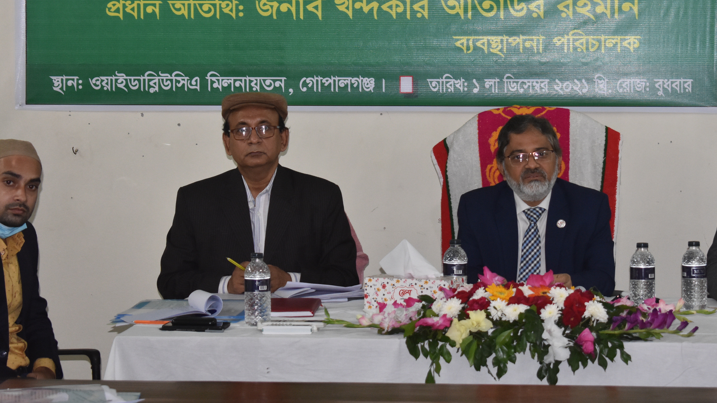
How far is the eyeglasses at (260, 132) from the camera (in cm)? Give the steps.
Edge pixels: (229, 132), (282, 127)
Real span ≈ 15.0 cm
Span in pixels = √((282 − 229)² + (132 − 127)²) = 53 px
Focal length ≈ 1990 px
Distance = focal length × real span ÷ span in pixels = 1990 × 15.0 ÷ 53 = 563.2 cm
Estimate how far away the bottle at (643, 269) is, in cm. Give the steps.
Edge pixels: (643, 242), (641, 302)
Real span ≈ 16.0 cm
Span in pixels = √((643 − 641)² + (302 − 242)²) = 60 px
Distance = focal length × real span ÷ span in pixels = 1990 × 16.0 ÷ 60 = 530.7 cm
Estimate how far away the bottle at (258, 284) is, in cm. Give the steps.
Edge pixels: (255, 252), (255, 325)
Real span ≈ 18.6 cm
Span in pixels = 325 − 252 = 73 px
Distance = focal length × real span ÷ span in pixels = 1990 × 18.6 ÷ 73 = 507.0 cm
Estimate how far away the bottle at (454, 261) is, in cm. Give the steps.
Edge pixels: (454, 238), (454, 283)
Real span ≈ 12.3 cm
Span in pixels = 283 − 238 = 45 px
Distance = focal length × real span ÷ span in pixels = 1990 × 12.3 ÷ 45 = 543.9 cm
